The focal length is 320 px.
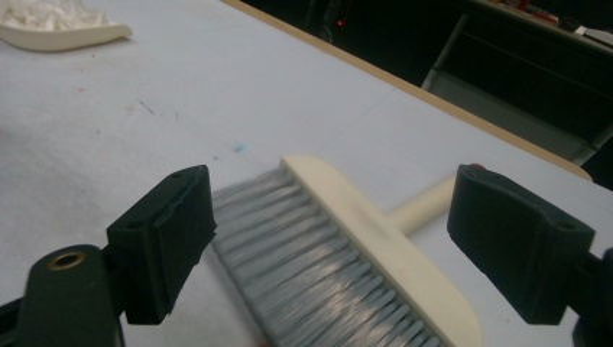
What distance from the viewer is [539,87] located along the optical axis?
133.0 cm

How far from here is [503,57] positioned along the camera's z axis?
135.6cm

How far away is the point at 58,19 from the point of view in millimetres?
297

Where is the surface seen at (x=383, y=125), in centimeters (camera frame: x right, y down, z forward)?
(8.5, -5.2, 34.3)

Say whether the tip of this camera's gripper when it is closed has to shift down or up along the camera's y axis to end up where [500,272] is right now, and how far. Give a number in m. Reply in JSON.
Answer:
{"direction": "down", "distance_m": 0.019}

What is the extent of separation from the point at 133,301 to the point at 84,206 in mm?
144

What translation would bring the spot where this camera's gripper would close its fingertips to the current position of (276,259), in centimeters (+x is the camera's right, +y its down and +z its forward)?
(-2.5, 4.0, 5.7)

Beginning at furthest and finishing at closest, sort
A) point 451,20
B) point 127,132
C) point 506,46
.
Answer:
1. point 451,20
2. point 506,46
3. point 127,132

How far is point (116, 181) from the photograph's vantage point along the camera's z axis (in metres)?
0.196

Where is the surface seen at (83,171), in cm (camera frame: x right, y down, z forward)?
(-13.9, -0.1, 19.5)

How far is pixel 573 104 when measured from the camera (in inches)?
50.77

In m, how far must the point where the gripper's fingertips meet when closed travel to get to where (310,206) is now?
0.091

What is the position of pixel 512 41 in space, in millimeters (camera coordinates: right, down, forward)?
(866, -554, 1307)

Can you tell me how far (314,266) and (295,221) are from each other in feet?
0.103

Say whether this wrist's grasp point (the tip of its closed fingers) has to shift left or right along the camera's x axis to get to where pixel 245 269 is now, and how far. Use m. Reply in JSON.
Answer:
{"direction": "left", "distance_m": 0.040}

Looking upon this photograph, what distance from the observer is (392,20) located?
1673 mm

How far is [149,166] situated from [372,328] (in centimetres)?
17.0

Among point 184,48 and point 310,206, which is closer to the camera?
point 310,206

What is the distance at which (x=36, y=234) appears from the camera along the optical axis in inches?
6.27

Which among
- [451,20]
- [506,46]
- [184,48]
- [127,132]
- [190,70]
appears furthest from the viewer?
[451,20]

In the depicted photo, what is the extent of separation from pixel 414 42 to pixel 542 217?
69.72 inches

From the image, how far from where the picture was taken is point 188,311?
0.151 meters

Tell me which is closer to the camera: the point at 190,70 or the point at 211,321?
the point at 211,321

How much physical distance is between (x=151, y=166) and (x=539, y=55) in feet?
5.165

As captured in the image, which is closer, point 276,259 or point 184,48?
point 276,259

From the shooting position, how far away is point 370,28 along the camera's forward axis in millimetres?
1784

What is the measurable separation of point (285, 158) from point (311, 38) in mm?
402
